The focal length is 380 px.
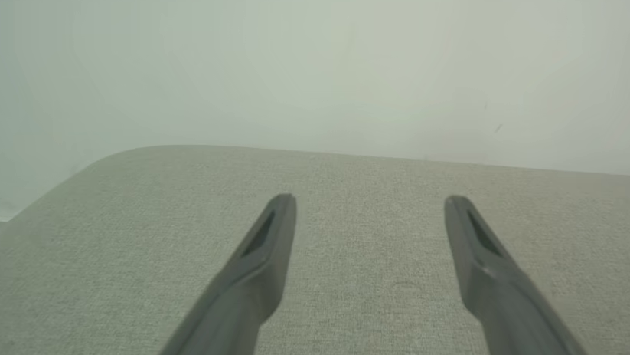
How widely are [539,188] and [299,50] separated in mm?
410

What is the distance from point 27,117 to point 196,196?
540mm

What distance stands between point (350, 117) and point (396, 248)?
1.252 feet

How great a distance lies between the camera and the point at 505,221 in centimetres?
33.3

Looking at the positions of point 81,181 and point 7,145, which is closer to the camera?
point 81,181

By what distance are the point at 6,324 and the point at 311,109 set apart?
0.49m

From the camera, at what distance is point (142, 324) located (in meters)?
0.25

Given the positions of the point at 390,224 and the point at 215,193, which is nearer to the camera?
the point at 390,224

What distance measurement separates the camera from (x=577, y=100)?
58.4 cm

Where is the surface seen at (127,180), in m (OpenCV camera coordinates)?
(-0.207, 0.003, 0.433)

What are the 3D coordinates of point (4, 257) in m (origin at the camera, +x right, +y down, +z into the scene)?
(-0.253, 0.065, 0.323)

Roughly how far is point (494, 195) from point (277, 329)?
26.8 cm

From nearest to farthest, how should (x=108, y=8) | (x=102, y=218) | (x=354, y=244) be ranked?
(x=354, y=244) → (x=102, y=218) → (x=108, y=8)

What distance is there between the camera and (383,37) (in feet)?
1.90

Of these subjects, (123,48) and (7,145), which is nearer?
(123,48)

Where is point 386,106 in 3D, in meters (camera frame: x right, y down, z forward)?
(0.124, -0.122, 0.630)

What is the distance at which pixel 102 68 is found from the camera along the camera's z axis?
0.66 metres

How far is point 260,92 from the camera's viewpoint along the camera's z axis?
2.111 ft

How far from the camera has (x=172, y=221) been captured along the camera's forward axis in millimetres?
351

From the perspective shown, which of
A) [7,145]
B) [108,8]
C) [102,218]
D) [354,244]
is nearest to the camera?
[354,244]

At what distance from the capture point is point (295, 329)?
0.791 ft

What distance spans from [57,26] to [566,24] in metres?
0.82

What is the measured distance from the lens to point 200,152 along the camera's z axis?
0.50 metres
